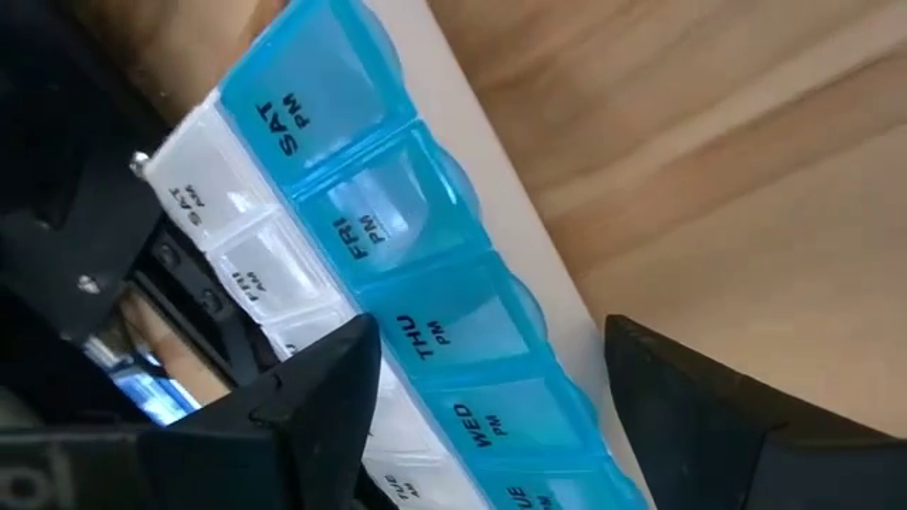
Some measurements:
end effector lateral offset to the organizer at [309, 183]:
4.1 centimetres to the left
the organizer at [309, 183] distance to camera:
9.5 centimetres
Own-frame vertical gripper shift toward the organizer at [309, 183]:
up
